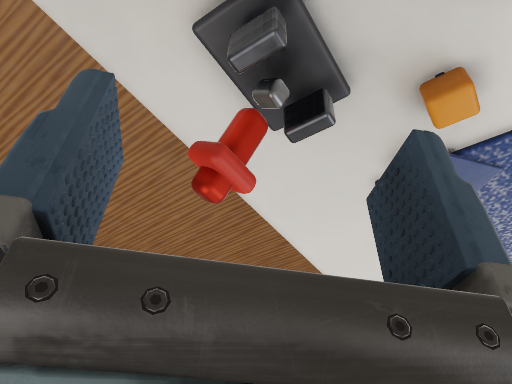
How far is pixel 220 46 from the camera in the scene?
0.698 feet

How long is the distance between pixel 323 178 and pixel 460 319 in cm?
24.5

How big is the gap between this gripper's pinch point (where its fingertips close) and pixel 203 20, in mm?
110

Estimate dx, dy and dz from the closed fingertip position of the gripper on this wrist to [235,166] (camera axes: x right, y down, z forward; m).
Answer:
(-0.011, 0.004, 0.050)

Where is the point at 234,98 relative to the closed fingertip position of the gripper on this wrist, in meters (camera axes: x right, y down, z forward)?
(-0.016, -0.047, 0.123)

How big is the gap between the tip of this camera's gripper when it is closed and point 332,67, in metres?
0.117

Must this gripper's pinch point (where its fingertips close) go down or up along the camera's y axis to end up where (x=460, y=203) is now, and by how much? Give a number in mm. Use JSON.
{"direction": "down", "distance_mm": 20}

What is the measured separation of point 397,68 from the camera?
0.234m

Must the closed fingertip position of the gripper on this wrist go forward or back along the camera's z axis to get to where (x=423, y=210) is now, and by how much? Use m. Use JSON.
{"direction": "back", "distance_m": 0.021}

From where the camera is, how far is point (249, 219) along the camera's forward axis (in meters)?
1.603

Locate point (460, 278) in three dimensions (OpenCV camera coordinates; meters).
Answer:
(0.051, 0.022, 0.093)

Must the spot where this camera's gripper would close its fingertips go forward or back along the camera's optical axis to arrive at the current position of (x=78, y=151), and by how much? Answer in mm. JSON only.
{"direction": "back", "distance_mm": 41}

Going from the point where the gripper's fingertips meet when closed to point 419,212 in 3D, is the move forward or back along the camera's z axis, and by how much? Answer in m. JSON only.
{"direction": "back", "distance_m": 0.019}

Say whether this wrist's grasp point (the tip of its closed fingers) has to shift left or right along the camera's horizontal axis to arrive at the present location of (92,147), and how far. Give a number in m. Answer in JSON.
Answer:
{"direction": "left", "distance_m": 0.045}

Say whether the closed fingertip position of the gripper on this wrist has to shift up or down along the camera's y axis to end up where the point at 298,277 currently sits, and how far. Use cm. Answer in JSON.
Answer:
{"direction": "down", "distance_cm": 3.2}

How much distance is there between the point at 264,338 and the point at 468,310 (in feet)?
0.136

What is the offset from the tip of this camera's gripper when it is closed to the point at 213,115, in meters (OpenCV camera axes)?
(-0.032, -0.038, 0.135)

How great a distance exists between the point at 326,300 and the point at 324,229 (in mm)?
306

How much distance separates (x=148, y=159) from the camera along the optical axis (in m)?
1.342

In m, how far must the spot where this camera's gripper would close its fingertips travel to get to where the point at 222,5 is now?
0.108
